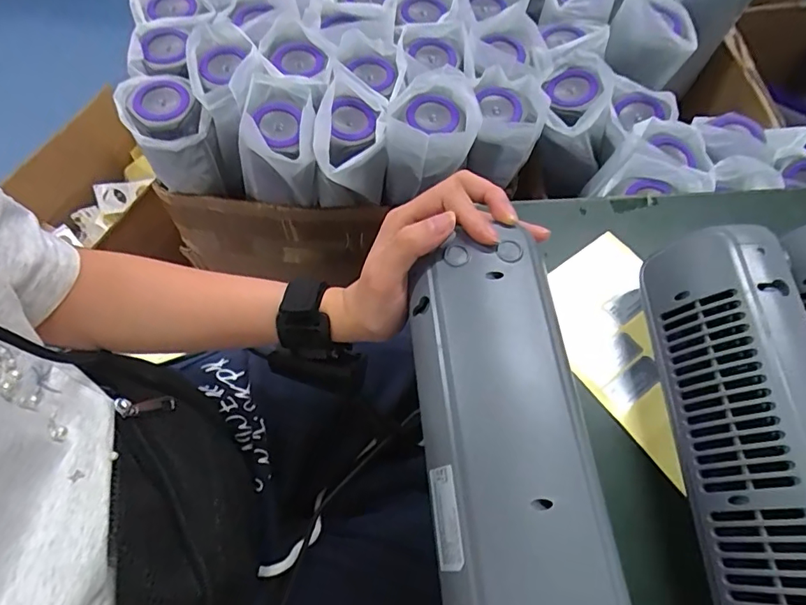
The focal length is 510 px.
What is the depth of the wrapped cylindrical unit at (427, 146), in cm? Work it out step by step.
Edges: (430, 71), (430, 187)
True size ≈ 14.0 cm
Apparent size = 187 − 71 = 116 px
Distance from the camera = focal length × true size / apparent size = 510 × 14.0 / 116 = 61.6 cm
